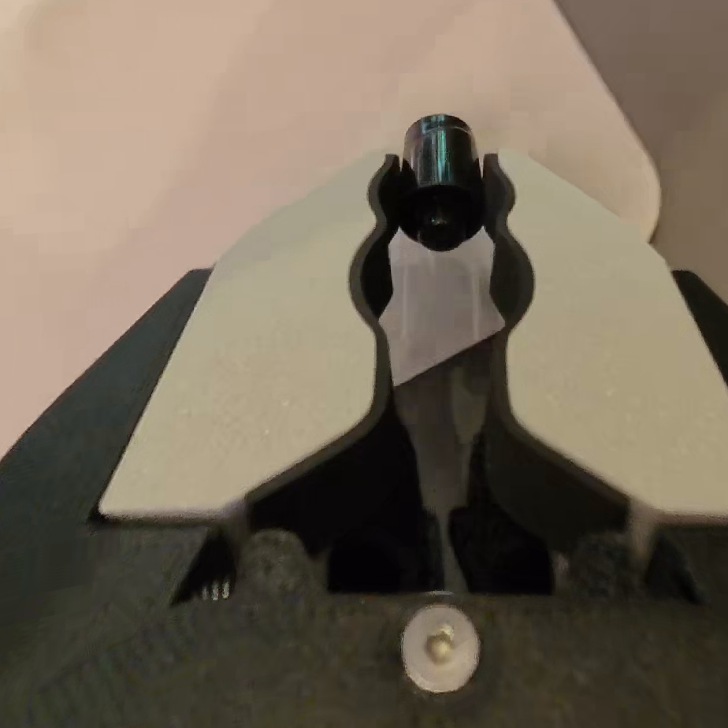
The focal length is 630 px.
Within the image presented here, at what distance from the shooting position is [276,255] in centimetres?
9.8

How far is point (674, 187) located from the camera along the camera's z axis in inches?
5.95

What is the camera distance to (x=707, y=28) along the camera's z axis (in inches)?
5.82

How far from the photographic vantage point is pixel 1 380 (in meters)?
0.166

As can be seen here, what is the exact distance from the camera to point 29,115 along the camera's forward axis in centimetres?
16.4

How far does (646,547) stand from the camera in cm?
6.5

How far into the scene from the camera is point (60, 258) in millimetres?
165

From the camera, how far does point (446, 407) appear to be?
0.159 m
